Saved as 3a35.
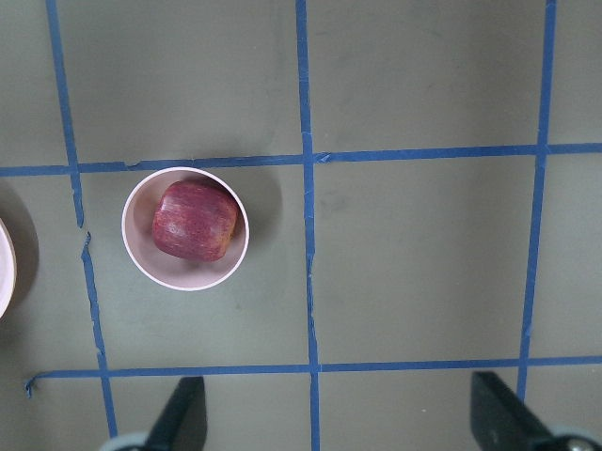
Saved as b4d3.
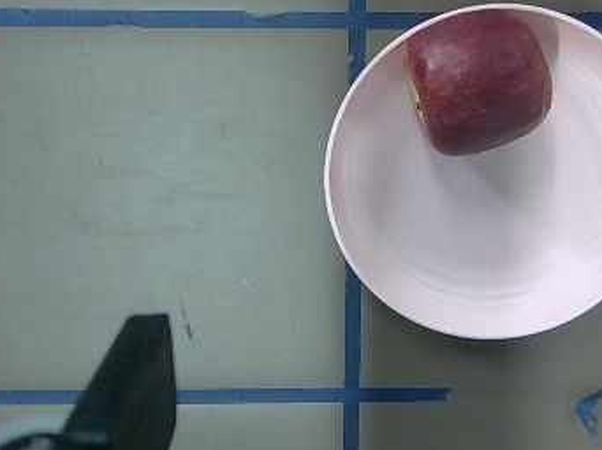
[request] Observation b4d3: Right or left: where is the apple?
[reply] right
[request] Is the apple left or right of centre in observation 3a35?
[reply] left
